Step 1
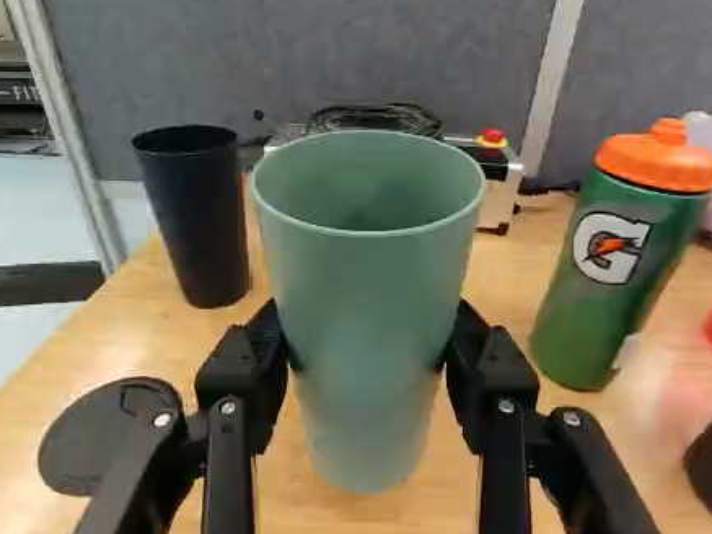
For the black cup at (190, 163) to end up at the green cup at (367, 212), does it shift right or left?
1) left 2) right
2
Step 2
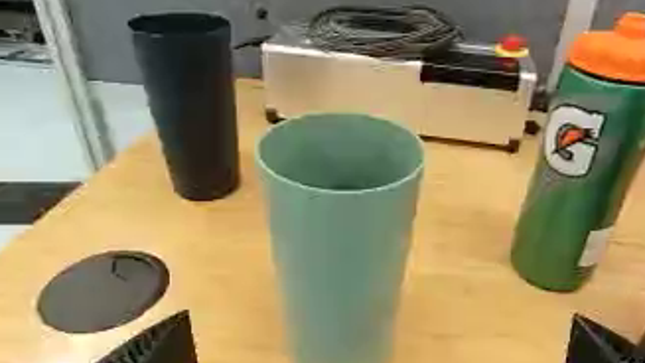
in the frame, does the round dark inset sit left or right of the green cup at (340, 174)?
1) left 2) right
1
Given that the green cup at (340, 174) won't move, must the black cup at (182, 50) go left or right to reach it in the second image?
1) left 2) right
2
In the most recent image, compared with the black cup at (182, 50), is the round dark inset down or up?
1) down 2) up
1
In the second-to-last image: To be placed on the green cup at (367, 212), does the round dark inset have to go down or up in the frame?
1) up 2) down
1
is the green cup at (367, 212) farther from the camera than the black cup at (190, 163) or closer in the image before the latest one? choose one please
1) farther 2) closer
2
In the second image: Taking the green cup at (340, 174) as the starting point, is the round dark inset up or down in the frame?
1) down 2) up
1
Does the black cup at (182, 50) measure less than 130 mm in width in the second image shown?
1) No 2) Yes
2
